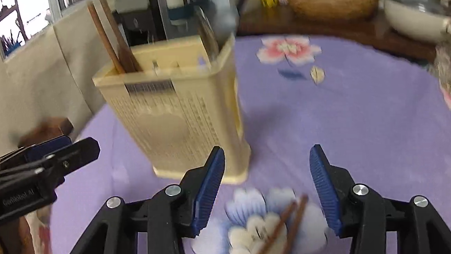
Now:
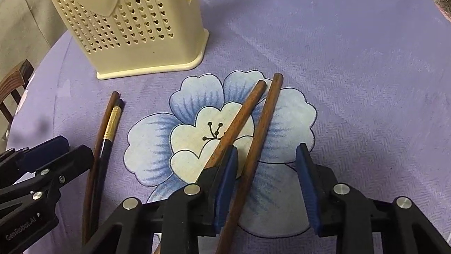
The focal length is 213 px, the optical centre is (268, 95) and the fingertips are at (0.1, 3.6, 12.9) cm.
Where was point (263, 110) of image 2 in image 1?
[294, 222]
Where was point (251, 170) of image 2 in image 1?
out of view
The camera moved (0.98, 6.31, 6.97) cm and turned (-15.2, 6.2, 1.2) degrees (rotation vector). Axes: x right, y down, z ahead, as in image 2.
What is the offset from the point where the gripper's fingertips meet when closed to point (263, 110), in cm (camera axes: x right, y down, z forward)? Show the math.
In image 1: (294, 222)
Lens distortion: too large to triangulate
Estimated depth ≈ 14.6 cm
Right of the camera = (x − centre x) × depth ÷ focal length = (263 − 268) × 14.6 ÷ 213 = -0.3 cm
Down from the camera = (y − centre y) × depth ÷ focal length = (110 − 95) × 14.6 ÷ 213 = 1.0 cm
From the fingertips = (right, down, depth) − fingertips = (-0.3, 1.0, 14.6) − (0.1, 3.6, 12.9) = (-0.4, -2.6, 1.7) cm
Is that point where the fingertips would close? no
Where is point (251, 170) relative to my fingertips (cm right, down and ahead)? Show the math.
In image 1: out of view, so can't triangulate
Estimated depth ≈ 12.1 cm
Right of the camera ≈ -1.0 cm
Down from the camera ≈ 4.5 cm
From the fingertips = (right, down, depth) − fingertips = (-1.0, 4.5, 12.1) − (0.1, 3.6, 12.9) = (-1.1, 0.9, -0.8) cm
Is that point where the fingertips would close? yes
